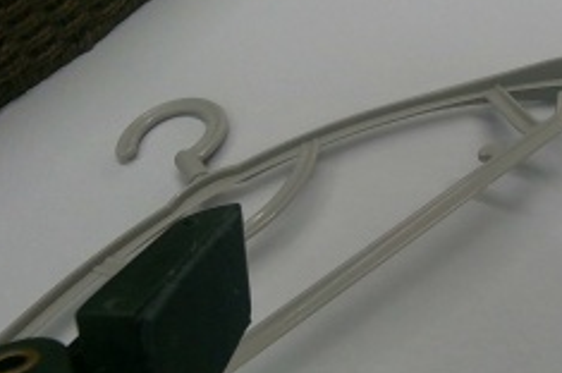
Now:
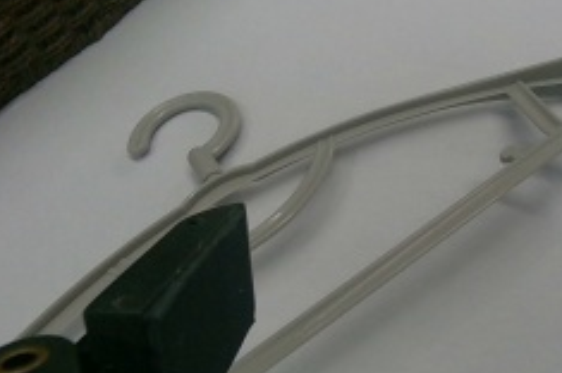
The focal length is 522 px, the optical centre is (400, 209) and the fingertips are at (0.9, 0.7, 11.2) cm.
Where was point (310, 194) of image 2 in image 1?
[293, 194]
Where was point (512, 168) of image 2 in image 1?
[489, 166]
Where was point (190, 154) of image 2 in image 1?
[177, 157]
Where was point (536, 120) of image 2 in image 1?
[514, 122]
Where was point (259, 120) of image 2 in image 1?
[245, 125]
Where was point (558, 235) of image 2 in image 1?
[536, 231]
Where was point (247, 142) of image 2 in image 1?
[233, 145]
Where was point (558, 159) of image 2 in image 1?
[533, 157]
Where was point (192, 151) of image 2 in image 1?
[179, 154]
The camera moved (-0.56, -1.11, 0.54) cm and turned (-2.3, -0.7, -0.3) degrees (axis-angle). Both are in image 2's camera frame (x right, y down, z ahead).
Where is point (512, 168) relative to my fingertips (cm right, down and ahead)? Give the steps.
Match in image 1: (489, 166)
Lens distortion: small
Without the rotation = (489, 166) rotated by (2.3, 0.7, 0.3) degrees = (496, 145)
Shift in y = 145 − 168 = -23 px
Pixels from centre = 145 − 209 = -64 px
Depth = (focal length × move down − pixels from centre × move ahead) / shift = (522 × (-1.11) − (-64) × 0.54) / (-23) = (-579.42 − (-34.56)) / (-23) = -544.86 / (-23) = 23.7 cm
Right of the camera = (x − centre x) × depth / focal length = (512 − 400) × 23.7 / 522 = 5.1 cm
Down from the camera = (y − centre y) × depth / focal length = (168 − 209) × 23.7 / 522 = -1.9 cm
Offset = (right, down, depth) − fingertips = (5.1, -1.9, 23.7) − (0.9, 0.7, 11.2) = (4.2, -2.6, 12.5) cm
Would the fingertips close on that exact spot? no
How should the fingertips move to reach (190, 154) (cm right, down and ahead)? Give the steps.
Match in image 1: (177, 157)
Lens distortion: small
Without the rotation = (177, 157) rotated by (2.3, 0.7, 0.3) degrees = (184, 135)
Shift in y = 135 − 154 = -19 px
Pixels from centre = 135 − 209 = -74 px
Depth = (focal length × move down − pixels from centre × move ahead) / shift = (522 × (-1.11) − (-74) × 0.54) / (-19) = (-579.42 − (-39.96)) / (-19) = -539.46 / (-19) = 28.4 cm
Right of the camera = (x − centre x) × depth / focal length = (190 − 400) × 28.4 / 522 = -11.4 cm
Down from the camera = (y − centre y) × depth / focal length = (154 − 209) × 28.4 / 522 = -3.0 cm
Offset = (right, down, depth) − fingertips = (-11.4, -3.0, 28.4) − (0.9, 0.7, 11.2) = (-12.3, -3.7, 17.2) cm
Would the fingertips close on that exact spot? no
